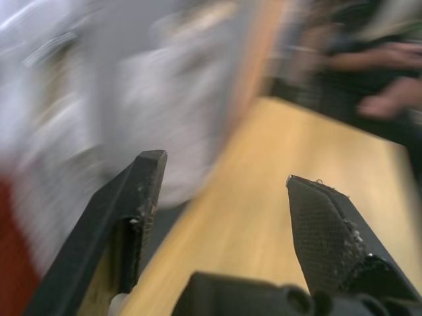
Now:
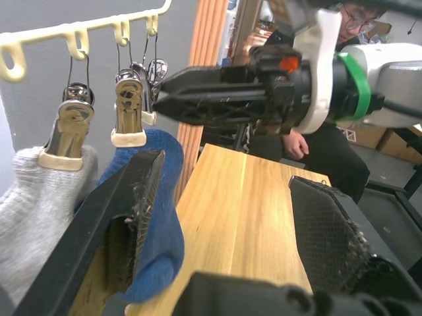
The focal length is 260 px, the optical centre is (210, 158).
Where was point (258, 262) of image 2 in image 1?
hidden
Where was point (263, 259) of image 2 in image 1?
hidden
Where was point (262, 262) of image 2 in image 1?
hidden
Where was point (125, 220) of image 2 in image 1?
on the gripper
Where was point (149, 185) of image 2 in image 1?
on the gripper
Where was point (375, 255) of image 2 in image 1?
on the gripper
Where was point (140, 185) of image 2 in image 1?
on the gripper
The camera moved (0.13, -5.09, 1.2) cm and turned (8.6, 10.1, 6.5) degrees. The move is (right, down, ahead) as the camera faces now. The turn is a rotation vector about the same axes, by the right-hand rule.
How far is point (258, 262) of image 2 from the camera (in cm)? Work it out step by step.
Match in image 1: hidden, so can't triangulate
Depth by eye ≈ 37.0 cm
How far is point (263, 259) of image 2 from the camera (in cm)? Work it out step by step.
Match in image 1: hidden, so can't triangulate
Depth by eye ≈ 37.5 cm
